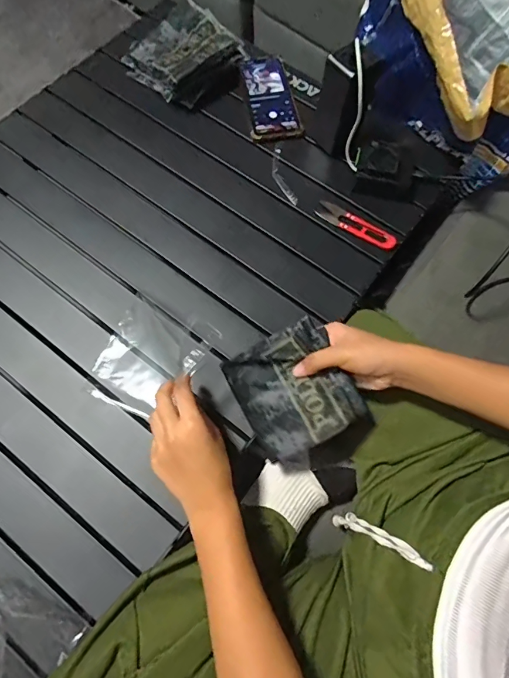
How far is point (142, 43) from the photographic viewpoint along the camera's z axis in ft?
2.08

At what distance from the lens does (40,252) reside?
0.55m

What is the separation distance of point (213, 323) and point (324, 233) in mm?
202

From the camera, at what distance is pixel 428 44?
1.628 feet

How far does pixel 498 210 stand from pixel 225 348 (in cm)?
48.4

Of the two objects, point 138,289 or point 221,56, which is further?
point 221,56

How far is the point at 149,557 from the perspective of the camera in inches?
16.75

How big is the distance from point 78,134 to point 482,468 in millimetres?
694

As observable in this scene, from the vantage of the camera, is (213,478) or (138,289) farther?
(138,289)

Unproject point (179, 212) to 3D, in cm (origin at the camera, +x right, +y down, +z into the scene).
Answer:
(-10.5, -17.7, 57.4)

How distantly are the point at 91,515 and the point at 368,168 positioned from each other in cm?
55.2

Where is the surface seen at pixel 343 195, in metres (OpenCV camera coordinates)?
(0.128, -0.206, 0.588)

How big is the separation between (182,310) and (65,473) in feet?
0.75

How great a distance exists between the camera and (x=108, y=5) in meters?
1.34

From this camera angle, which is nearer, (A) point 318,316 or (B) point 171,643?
(B) point 171,643

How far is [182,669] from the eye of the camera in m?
0.34

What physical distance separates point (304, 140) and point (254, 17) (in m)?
0.65

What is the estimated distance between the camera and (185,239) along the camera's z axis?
562mm

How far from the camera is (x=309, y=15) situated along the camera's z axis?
95.8 centimetres

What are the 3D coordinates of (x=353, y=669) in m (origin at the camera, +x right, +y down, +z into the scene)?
(0.088, 0.293, 0.363)

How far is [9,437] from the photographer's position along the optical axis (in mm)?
464

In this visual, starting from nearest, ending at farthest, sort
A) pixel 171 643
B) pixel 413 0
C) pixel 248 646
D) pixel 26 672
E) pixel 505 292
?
1. pixel 248 646
2. pixel 171 643
3. pixel 26 672
4. pixel 413 0
5. pixel 505 292

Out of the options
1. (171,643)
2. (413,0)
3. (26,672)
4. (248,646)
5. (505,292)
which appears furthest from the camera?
(505,292)
